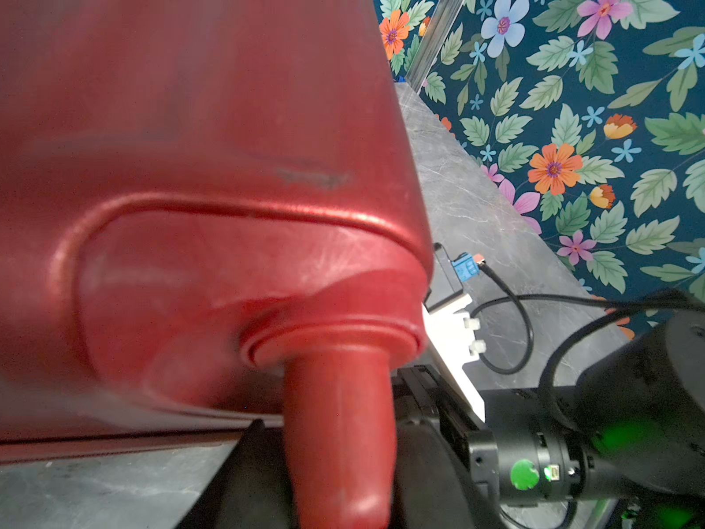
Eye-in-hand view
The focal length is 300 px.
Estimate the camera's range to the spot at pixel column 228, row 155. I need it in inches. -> 2.2in.
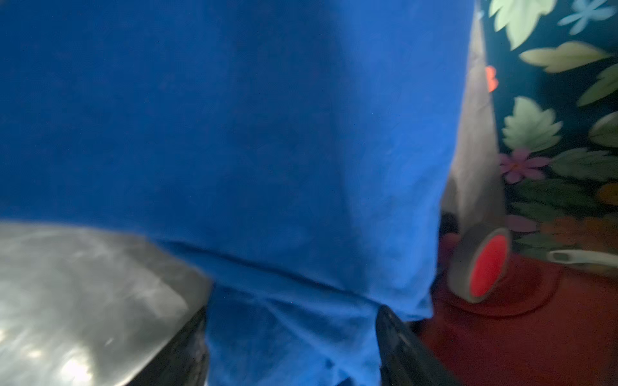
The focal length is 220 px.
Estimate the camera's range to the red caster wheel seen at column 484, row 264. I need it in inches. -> 6.0in.
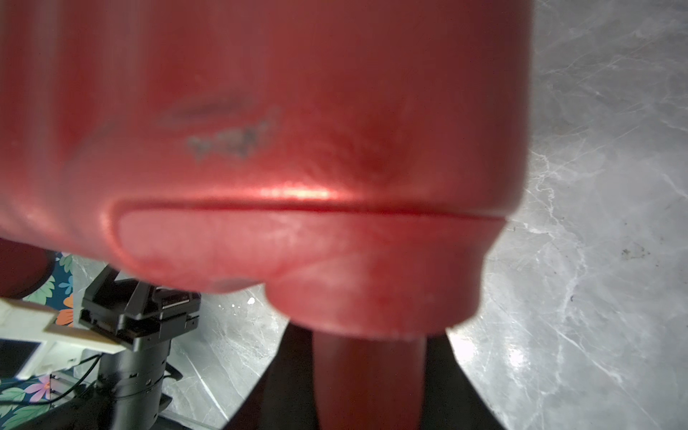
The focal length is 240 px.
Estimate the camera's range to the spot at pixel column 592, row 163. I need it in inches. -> 8.8in.
